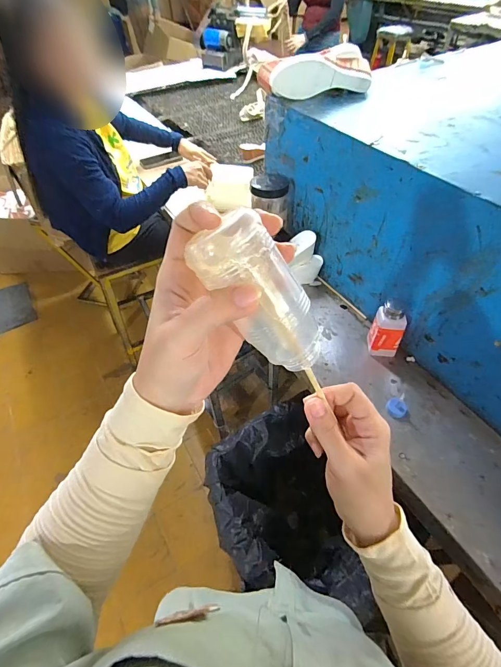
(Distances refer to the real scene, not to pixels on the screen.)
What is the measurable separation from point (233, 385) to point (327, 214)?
37.08 inches

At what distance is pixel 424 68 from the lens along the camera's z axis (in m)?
0.904

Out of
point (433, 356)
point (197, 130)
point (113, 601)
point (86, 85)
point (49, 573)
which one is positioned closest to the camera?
point (49, 573)

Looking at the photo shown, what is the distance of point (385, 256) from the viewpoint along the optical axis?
0.678 meters

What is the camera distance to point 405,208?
0.595 metres

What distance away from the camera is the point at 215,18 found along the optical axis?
1.941m

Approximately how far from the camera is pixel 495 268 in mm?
505

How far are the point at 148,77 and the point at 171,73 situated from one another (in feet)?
0.476

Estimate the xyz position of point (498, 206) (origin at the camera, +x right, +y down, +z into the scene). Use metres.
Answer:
(0.334, -0.171, 0.467)

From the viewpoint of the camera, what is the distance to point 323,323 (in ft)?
2.631

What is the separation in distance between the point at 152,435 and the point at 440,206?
0.538 meters

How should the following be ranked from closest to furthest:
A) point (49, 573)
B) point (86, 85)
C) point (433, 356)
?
1. point (49, 573)
2. point (433, 356)
3. point (86, 85)

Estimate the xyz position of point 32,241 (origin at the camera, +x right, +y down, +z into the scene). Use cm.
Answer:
(-137.7, -58.4, 218.5)

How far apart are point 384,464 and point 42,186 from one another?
3.905 ft

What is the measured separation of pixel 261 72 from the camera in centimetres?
75.7

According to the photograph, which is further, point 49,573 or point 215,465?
point 215,465

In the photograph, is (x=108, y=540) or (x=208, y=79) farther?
(x=208, y=79)

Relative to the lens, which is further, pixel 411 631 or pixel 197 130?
pixel 197 130

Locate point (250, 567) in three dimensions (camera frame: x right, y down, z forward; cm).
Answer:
(0.1, 48.2, 71.0)

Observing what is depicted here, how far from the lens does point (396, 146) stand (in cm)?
58.4

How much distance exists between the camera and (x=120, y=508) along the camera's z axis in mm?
249

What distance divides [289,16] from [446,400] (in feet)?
8.551

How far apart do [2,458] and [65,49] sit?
1545 millimetres
